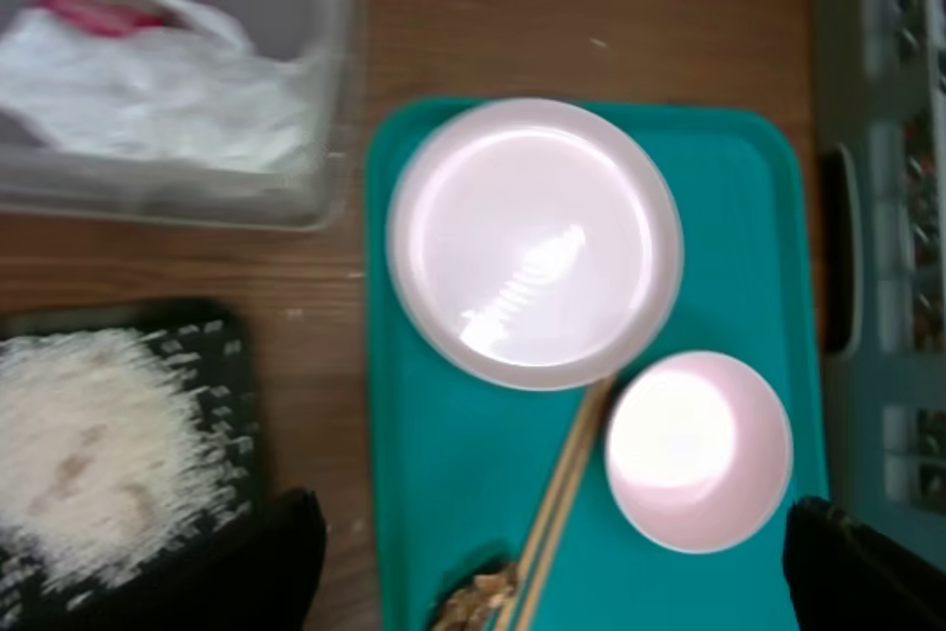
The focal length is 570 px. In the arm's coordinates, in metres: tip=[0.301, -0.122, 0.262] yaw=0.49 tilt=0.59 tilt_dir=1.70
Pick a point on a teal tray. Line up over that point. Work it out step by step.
Teal tray: pixel (468, 435)
Going straight down, the gripper lands at: (451, 409)
Gap right in the picture ≈ 0.011 m
Gap up in the picture ≈ -0.016 m
Picture right, in the arm's axes = (cos(yaw), sin(yaw)) = (cos(0.49), sin(0.49)) = (0.882, 0.471)
Picture up, in the arm's axes = (-sin(yaw), cos(yaw)) = (-0.471, 0.882)
Move = gap right · picture right + gap up · picture up = 0.011 · (0.882, 0.471) + (-0.016) · (-0.471, 0.882) = (0.017, -0.009) m
Goal = tip + move = (0.301, -0.122) + (0.017, -0.009) = (0.318, -0.131) m
Distance to move = √(0.017² + (-0.009)²) = 0.019 m
Already lined up (within 0.02 m)? 0.019 < 0.02, so yes
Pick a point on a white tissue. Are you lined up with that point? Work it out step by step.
White tissue: pixel (167, 95)
Going straight down, the gripper lands at: (451, 409)
Gap right in the picture ≈ -0.161 m
Gap up in the picture ≈ 0.171 m
Picture right, in the arm's axes = (cos(yaw), sin(yaw)) = (cos(0.49), sin(0.49)) = (0.882, 0.471)
Picture up, in the arm's axes = (-sin(yaw), cos(yaw)) = (-0.471, 0.882)
Move = gap right · picture right + gap up · picture up = -0.161 · (0.882, 0.471) + 0.171 · (-0.471, 0.882) = (-0.223, 0.075) m
Goal = tip + move = (0.301, -0.122) + (-0.223, 0.075) = (0.078, -0.047) m
Distance to move = √((-0.223)² + 0.075²) = 0.235 m
Lined up (within 0.02 m)? 0.235 ≥ 0.02, so no
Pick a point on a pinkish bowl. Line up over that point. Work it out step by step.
Pinkish bowl: pixel (698, 437)
Going straight down, the gripper lands at: (451, 409)
Gap right in the picture ≈ 0.166 m
Gap up in the picture ≈ -0.020 m
Picture right, in the arm's axes = (cos(yaw), sin(yaw)) = (cos(0.49), sin(0.49)) = (0.882, 0.471)
Picture up, in the arm's axes = (-sin(yaw), cos(yaw)) = (-0.471, 0.882)
Move = gap right · picture right + gap up · picture up = 0.166 · (0.882, 0.471) + (-0.020) · (-0.471, 0.882) = (0.156, 0.061) m
Goal = tip + move = (0.301, -0.122) + (0.156, 0.061) = (0.457, -0.061) m
Distance to move = √(0.156² + 0.061²) = 0.168 m
Already lined up (within 0.02 m)? 0.168 ≥ 0.02, so no
